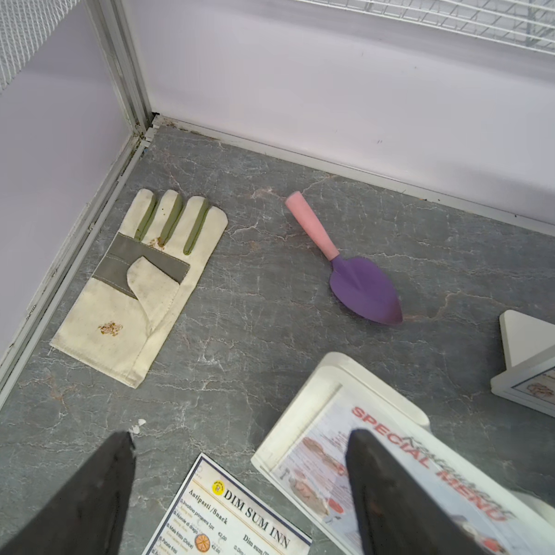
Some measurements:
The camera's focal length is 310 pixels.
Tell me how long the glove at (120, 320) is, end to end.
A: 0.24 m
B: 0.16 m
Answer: A
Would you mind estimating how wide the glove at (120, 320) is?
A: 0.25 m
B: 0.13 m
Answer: B
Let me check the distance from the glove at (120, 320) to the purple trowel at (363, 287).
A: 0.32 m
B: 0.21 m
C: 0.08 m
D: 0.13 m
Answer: A
